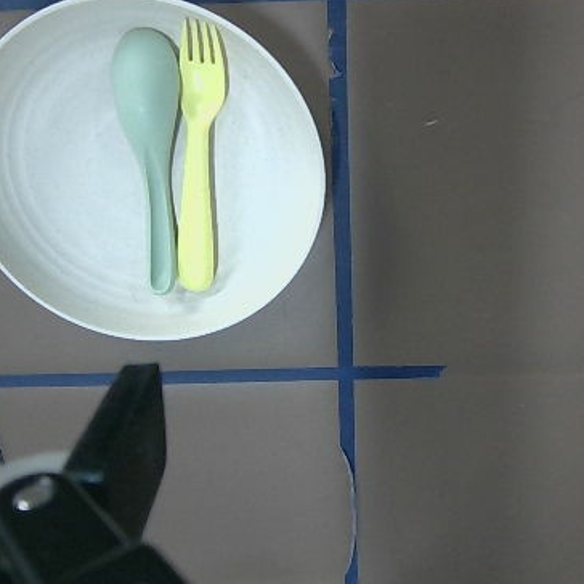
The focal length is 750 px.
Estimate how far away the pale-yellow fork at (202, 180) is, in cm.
42.9
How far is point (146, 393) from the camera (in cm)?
13.2
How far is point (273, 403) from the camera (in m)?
0.484
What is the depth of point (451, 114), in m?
0.412
